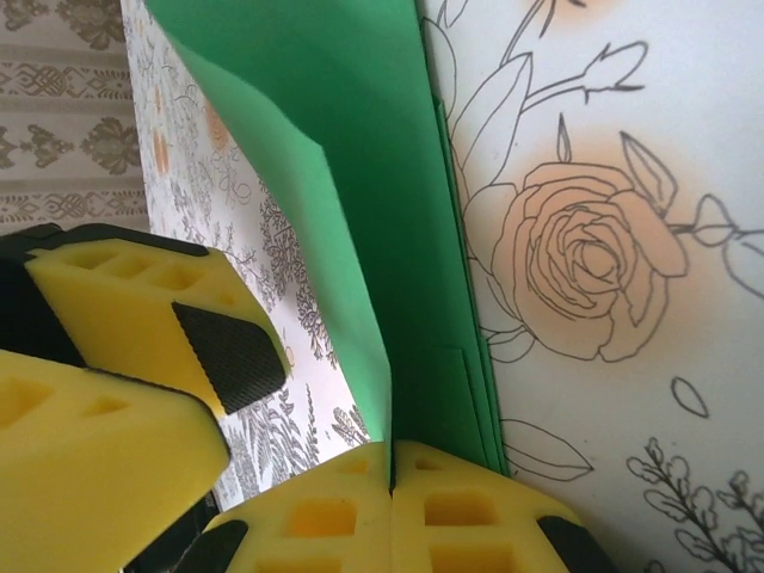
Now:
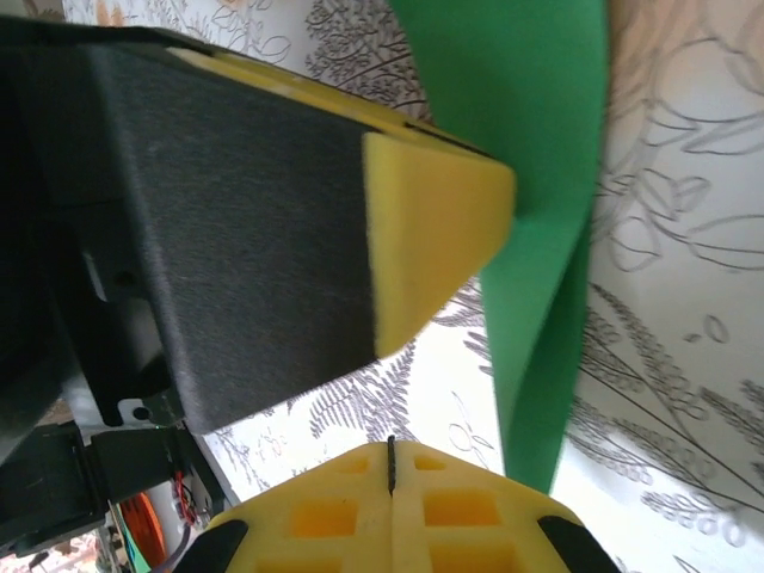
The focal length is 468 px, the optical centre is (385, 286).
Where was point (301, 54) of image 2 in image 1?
[257, 201]
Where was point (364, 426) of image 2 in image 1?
hidden
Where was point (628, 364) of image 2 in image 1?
hidden
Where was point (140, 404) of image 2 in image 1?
moved
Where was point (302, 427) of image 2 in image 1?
hidden
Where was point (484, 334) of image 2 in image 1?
hidden
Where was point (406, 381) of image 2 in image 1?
hidden
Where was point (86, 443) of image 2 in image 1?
hidden
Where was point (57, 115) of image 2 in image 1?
out of view
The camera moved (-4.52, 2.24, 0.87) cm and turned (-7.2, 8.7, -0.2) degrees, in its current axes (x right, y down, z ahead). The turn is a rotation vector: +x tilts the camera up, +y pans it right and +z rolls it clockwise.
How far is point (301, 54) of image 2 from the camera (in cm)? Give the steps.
In image 1: (257, 201)
Lens distortion: small
Without the rotation = (257, 201) rotated by (7.2, -8.7, 0.2) degrees = (171, 131)
Disparity in x = 171 − 301 = -130 px
Pixels from centre = 171 − 385 = -214 px
Depth = (focal length × move right − pixels from centre × move ahead) ÷ disparity = (468 × (-4.52) − (-214) × 0.87) ÷ (-130) = (-2115.36 − (-186.18)) ÷ (-130) = -1929.18 ÷ (-130) = 14.8 cm
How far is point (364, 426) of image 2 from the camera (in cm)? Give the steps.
In image 1: hidden, so can't triangulate
Depth ≈ 17.0 cm
